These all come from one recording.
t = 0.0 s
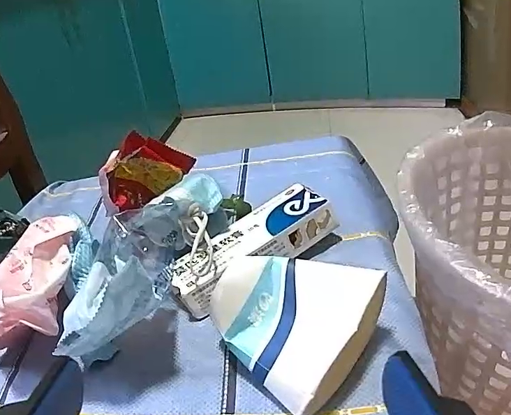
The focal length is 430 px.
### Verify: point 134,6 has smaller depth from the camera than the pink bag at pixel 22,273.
No

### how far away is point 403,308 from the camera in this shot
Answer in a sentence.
In camera coordinates, point 403,308 has a depth of 26.7 cm.

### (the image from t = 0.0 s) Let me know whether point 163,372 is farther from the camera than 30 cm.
No

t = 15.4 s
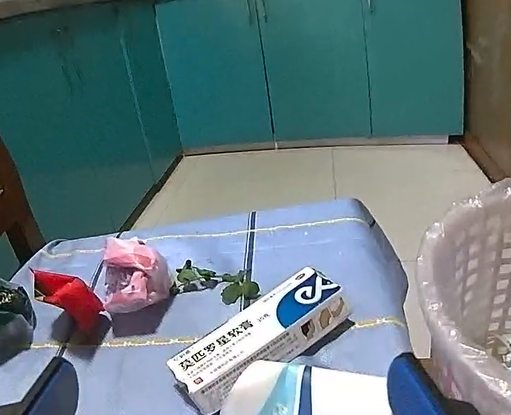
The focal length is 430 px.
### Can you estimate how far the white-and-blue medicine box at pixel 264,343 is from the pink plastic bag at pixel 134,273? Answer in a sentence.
Between the pink plastic bag at pixel 134,273 and the white-and-blue medicine box at pixel 264,343, the distance is 13.3 cm.

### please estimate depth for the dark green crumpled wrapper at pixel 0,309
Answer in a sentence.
In camera coordinates, the dark green crumpled wrapper at pixel 0,309 has a depth of 33.3 cm.

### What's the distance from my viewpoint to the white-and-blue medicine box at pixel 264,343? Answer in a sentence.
From the lens, the white-and-blue medicine box at pixel 264,343 is about 27.7 cm away.

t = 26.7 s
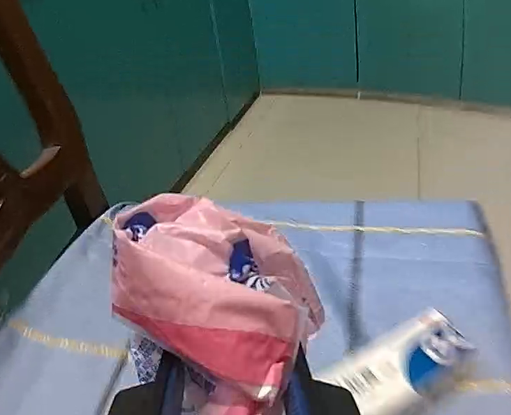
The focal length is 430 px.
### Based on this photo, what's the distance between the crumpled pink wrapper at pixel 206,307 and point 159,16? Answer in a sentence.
Going straight from the crumpled pink wrapper at pixel 206,307 to point 159,16 covers 109.1 cm.

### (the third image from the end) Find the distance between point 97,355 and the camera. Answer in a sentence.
The camera is separated from point 97,355 by 25.9 cm.

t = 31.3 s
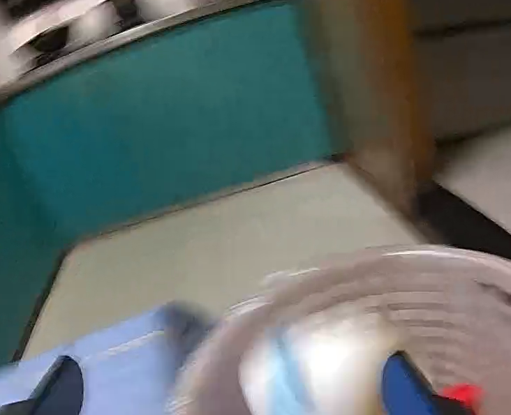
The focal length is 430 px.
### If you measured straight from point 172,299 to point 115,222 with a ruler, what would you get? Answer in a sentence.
The direct distance between point 172,299 and point 115,222 works out to 67.7 cm.

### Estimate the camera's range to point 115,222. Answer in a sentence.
The camera depth at point 115,222 is 180.0 cm.

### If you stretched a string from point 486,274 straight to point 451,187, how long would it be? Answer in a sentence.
The segment joining point 486,274 and point 451,187 has a length of 122.0 cm.

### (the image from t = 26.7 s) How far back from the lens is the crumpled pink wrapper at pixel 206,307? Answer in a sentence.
The crumpled pink wrapper at pixel 206,307 has a depth from the camera of 11.3 cm.

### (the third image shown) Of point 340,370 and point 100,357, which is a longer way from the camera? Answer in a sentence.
Of point 340,370 and point 100,357, the more remote from the camera is point 100,357.

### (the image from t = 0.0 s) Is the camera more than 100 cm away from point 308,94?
Yes

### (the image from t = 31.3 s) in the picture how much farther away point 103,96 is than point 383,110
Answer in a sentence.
Point 103,96 is farther from the camera than point 383,110 by 36.6 cm.

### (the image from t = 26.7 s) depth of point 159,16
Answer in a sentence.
Point 159,16 is at a depth of 103.5 cm.

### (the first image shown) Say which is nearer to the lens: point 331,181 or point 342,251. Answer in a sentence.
Between point 331,181 and point 342,251, the one closer to the camera is point 342,251.

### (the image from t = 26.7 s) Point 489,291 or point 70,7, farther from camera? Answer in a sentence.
Between point 489,291 and point 70,7, the one lying at greater depth is point 70,7.

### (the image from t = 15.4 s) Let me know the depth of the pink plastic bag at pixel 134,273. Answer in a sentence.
The camera sees the pink plastic bag at pixel 134,273 at a depth of 34.8 cm.

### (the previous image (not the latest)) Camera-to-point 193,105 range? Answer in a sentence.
Point 193,105 has a depth from the camera of 127.8 cm.

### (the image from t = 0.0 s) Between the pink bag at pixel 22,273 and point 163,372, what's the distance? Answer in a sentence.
Going straight from the pink bag at pixel 22,273 to point 163,372 covers 13.1 cm.

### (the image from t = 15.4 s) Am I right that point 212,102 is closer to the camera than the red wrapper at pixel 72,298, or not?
No

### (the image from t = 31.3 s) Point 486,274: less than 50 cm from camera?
Yes

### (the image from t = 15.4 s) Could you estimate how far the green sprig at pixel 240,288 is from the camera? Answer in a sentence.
The green sprig at pixel 240,288 has a depth from the camera of 36.5 cm.

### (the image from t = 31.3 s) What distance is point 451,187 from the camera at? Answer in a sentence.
Point 451,187 lies at roughly 139.5 cm from the camera.

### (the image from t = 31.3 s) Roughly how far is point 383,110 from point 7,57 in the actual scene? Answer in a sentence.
Between point 383,110 and point 7,57, the distance is 183.2 cm.

